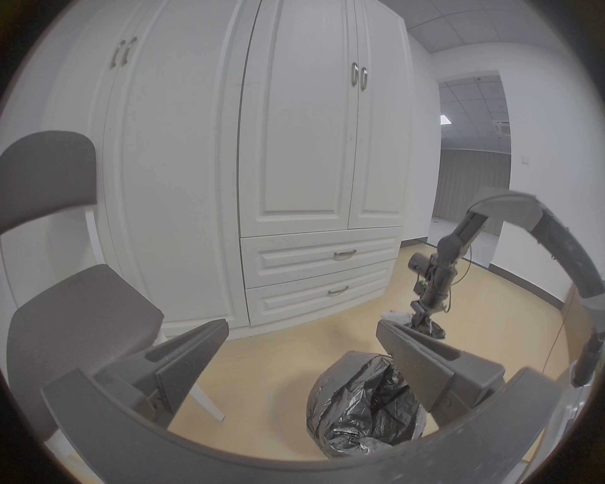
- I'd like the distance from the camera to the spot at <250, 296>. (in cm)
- 54.9 cm
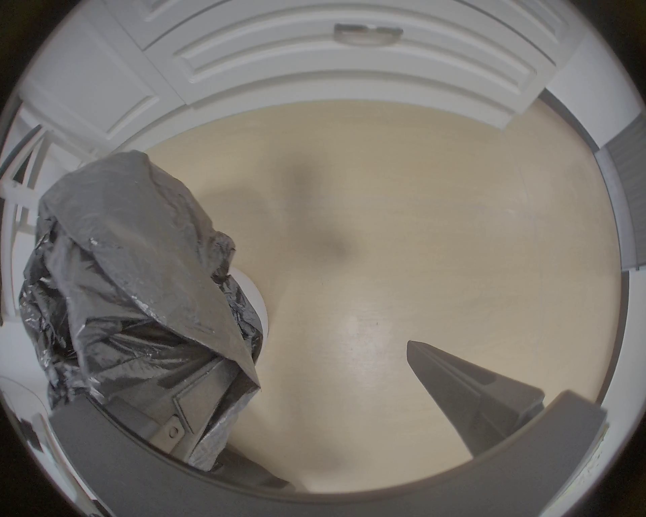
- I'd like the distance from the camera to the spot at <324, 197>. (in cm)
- 28.1 cm
